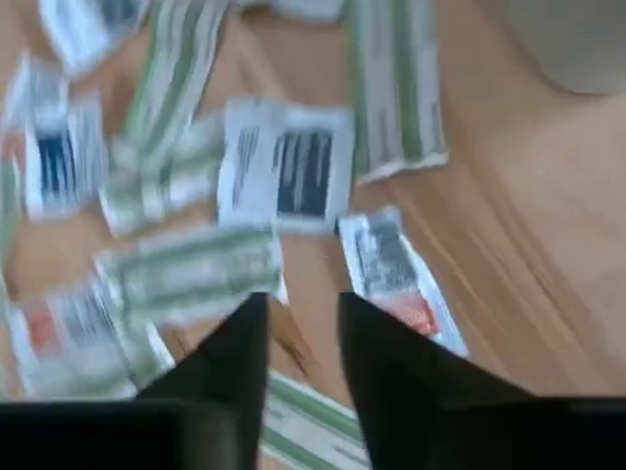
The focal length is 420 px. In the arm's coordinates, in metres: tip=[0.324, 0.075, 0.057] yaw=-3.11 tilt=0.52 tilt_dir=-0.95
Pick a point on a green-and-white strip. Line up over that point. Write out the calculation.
Green-and-white strip: pixel (395, 78)
Where the gripper would land: (343, 289)
Gap right in the picture ≈ 0.022 m
Gap up in the picture ≈ 0.085 m
Picture right, in the arm's axes = (cos(yaw), sin(yaw)) = (cos(-3.11), sin(-3.11)) = (-1.000, -0.032)
Picture up, in the arm's axes = (-sin(yaw), cos(yaw)) = (0.032, -1.000)
Move = gap right × picture right + gap up × picture up = 0.022 × (-1.000, -0.032) + 0.085 × (0.032, -1.000) = (-0.019, -0.086) m
Goal = tip + move = (0.324, 0.075) + (-0.019, -0.086) = (0.305, -0.011) m
Length of the move = √((-0.019)² + (-0.086)²) = 0.088 m
Lined up before moving (within 0.02 m)? 0.088 ≥ 0.02, so no
